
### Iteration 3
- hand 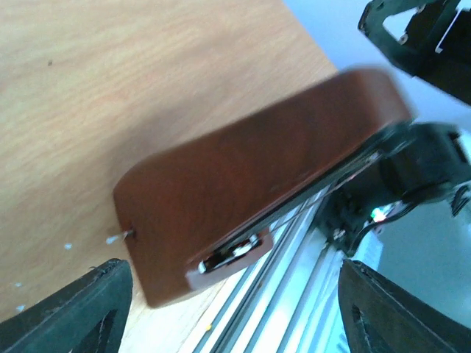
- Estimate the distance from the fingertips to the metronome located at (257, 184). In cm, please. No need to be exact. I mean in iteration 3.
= 4

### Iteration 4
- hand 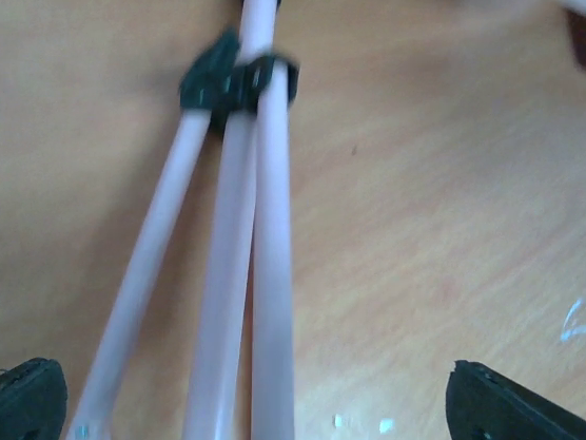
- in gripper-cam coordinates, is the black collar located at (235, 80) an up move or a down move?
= up
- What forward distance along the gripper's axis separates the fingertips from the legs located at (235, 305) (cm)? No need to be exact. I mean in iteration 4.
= 7
